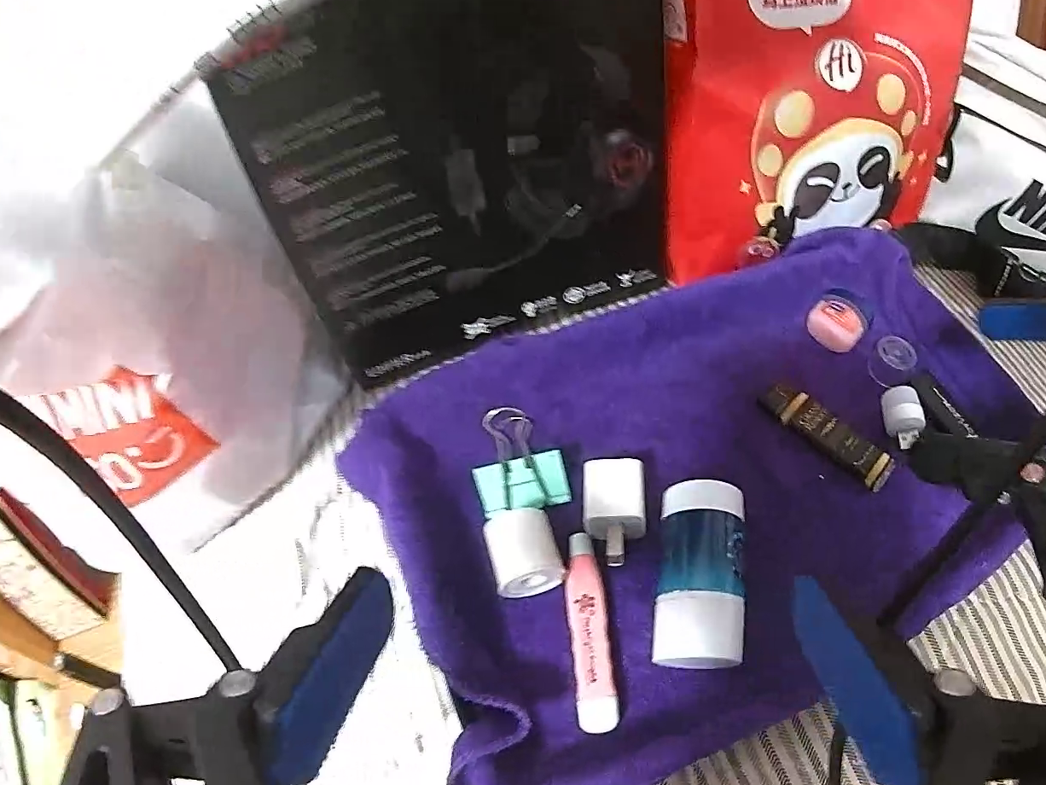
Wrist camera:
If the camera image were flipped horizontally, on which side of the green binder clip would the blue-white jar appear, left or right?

left

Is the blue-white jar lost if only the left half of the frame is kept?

yes

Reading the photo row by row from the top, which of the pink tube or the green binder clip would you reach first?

the green binder clip

